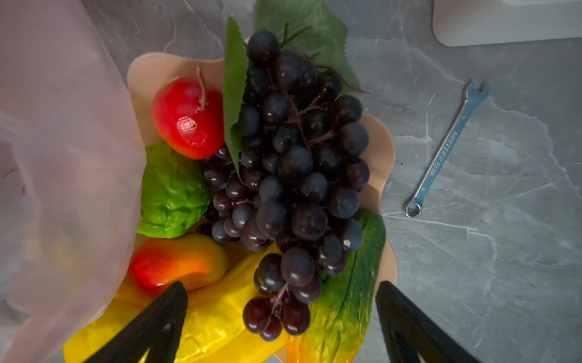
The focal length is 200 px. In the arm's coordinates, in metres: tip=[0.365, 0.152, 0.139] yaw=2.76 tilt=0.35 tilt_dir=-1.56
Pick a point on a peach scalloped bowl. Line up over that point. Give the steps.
Peach scalloped bowl: at (147, 71)
Spot straight below the gripper: (284, 278)
Offset right in the picture: about -0.104 m
Offset up in the picture: about 0.112 m
Picture right, in the arm's axes = (cos(yaw), sin(yaw)) = (cos(2.76), sin(2.76)) = (-0.928, 0.372)
Picture up, in the arm's axes = (-sin(yaw), cos(yaw)) = (-0.372, -0.928)
Move = offset right * picture right + offset up * picture up = -0.104 * (-0.928, 0.372) + 0.112 * (-0.372, -0.928) = (0.055, -0.143) m
Target = tip + move = (0.365, 0.152) + (0.055, -0.143) = (0.420, 0.009) m
Length of the move = sqrt(0.055^2 + (-0.143)^2) = 0.153 m
Lined up before the move (within 0.02 m)? 0.153 >= 0.02, so no
